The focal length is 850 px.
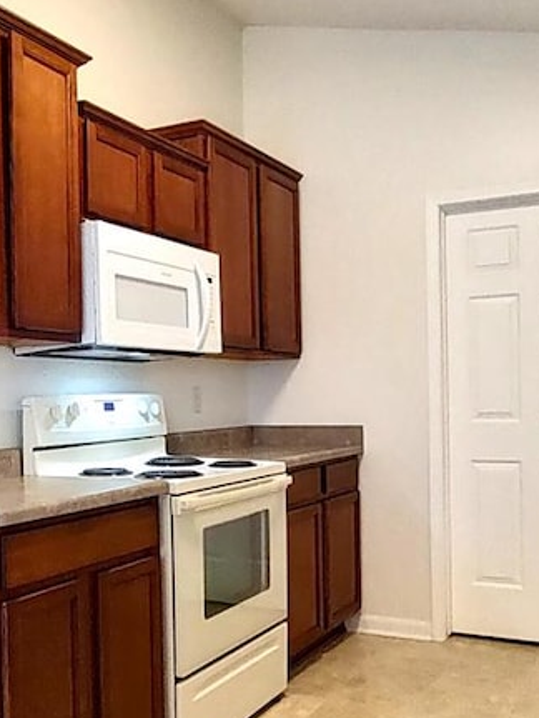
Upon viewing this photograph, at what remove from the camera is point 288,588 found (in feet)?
10.7

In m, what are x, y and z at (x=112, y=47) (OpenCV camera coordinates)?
(-0.60, -1.17, 3.30)

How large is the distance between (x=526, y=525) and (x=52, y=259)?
2.34 m

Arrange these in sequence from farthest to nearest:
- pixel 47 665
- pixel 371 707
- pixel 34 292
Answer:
pixel 371 707 > pixel 34 292 > pixel 47 665

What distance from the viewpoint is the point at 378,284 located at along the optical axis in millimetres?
3933

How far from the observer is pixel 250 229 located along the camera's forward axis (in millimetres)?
3697

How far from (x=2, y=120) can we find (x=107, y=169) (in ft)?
1.61

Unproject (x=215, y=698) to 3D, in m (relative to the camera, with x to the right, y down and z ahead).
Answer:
(-0.17, 1.08, 2.62)

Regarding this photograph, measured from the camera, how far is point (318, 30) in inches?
160

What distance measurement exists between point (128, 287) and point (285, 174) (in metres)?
1.43

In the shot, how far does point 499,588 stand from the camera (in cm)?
373

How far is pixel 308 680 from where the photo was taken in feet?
10.7

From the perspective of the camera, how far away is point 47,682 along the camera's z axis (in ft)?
6.58

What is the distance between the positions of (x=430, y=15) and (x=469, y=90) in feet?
1.19

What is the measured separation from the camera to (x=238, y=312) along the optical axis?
3606 mm

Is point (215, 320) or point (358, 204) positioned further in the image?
point (358, 204)

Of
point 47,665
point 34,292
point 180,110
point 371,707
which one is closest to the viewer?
point 47,665

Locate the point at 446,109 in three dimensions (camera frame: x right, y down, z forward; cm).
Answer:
(79, -110, 382)

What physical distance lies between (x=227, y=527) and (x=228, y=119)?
2152 mm

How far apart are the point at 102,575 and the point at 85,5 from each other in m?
2.10

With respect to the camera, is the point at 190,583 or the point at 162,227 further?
the point at 162,227

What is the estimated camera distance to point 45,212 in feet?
8.27

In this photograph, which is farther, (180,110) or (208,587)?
(180,110)
